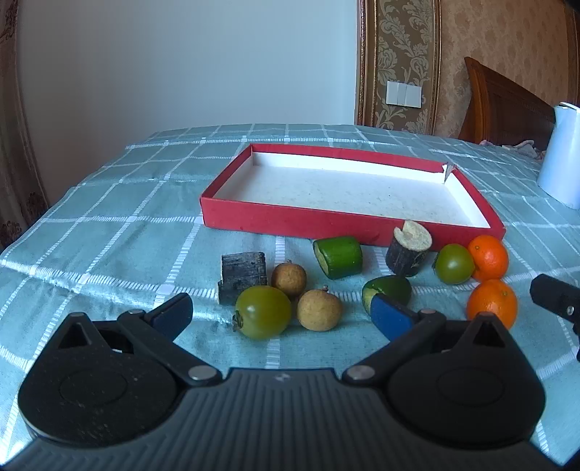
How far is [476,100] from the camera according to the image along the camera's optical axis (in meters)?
0.893

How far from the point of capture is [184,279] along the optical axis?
0.685 feet

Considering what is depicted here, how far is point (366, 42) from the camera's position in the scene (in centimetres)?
72.1

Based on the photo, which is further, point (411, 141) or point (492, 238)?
point (411, 141)

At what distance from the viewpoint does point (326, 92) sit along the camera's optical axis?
87.5 centimetres

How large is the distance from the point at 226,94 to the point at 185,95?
0.448 feet

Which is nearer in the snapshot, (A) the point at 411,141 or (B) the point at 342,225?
(B) the point at 342,225

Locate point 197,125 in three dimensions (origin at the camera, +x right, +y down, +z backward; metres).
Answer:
(-0.289, -0.353, -0.838)

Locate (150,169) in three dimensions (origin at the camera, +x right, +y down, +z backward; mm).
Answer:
(-225, -103, -418)

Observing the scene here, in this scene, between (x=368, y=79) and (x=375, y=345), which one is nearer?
(x=375, y=345)

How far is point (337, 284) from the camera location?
0.204 meters

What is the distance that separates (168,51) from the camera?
0.677 m

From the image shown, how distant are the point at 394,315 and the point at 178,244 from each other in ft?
0.681

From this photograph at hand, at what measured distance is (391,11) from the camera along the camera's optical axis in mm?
671

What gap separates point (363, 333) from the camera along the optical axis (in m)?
0.163

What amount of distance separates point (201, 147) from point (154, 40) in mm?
520

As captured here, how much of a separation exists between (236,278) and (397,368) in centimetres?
12.5

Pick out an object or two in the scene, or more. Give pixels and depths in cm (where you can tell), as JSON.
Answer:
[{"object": "green tomato", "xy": [263, 312], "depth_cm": 14.9}, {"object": "curtain", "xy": [15, 152]}, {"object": "shallow red tray", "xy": [348, 225], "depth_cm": 23.0}]
